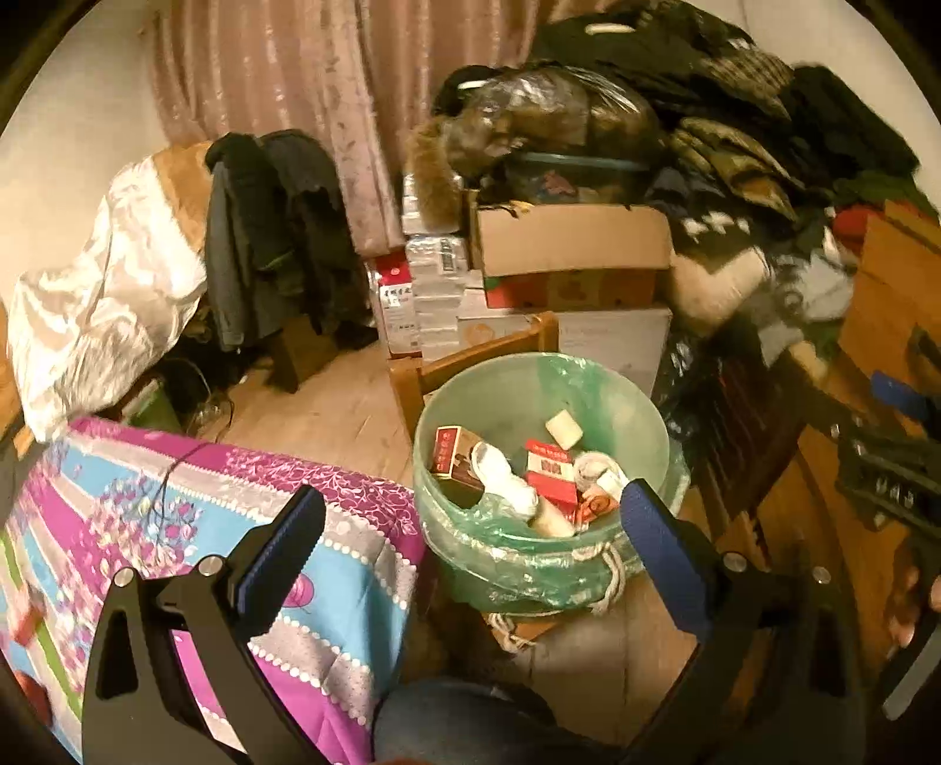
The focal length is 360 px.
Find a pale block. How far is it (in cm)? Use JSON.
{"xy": [563, 428], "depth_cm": 42.2}
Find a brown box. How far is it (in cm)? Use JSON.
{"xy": [453, 453], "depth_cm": 34.1}
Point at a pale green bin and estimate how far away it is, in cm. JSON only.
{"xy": [618, 395], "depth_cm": 38.9}
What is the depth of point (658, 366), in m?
0.798
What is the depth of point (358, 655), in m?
0.197
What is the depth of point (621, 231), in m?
0.609
